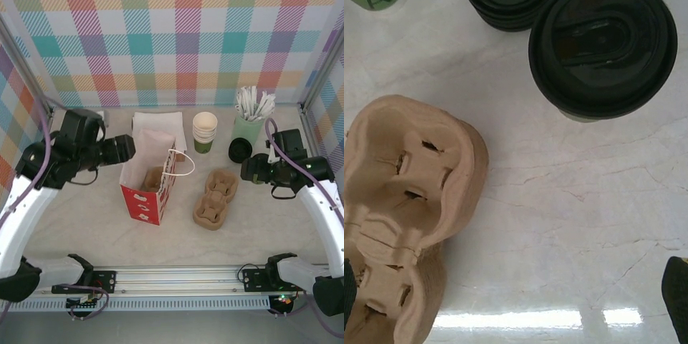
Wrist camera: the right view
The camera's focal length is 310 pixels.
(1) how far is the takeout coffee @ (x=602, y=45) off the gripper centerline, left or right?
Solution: right by 0.055 m
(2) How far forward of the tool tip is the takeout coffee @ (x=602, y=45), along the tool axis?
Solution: ~0.123 m
